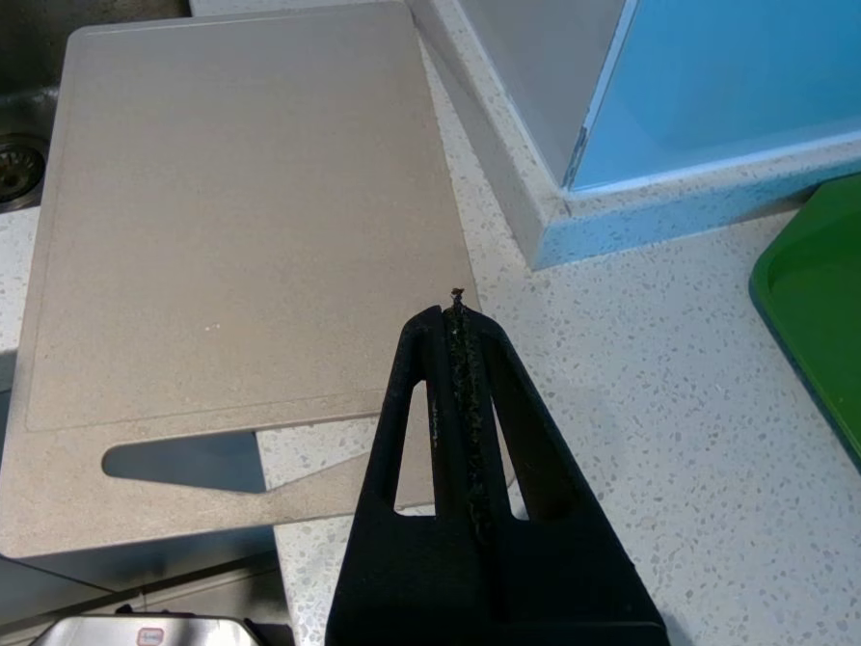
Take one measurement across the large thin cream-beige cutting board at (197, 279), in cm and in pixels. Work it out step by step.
Physical span: about 25.0 cm
Opposite edges: (28, 293), (468, 258)
Span in the image = sqrt((468 - 28)^2 + (293 - 258)^2) = 441 px
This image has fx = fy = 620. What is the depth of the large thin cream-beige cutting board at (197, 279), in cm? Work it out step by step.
Depth = focal length * physical span / span in the image = 620 * 25.0 / 441 = 35.1 cm
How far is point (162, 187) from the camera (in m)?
0.38
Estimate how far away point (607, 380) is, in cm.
31.4
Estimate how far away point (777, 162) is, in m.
0.33
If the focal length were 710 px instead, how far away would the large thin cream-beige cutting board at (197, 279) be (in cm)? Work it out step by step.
Depth = focal length * physical span / span in the image = 710 * 25.0 / 441 = 40.2 cm
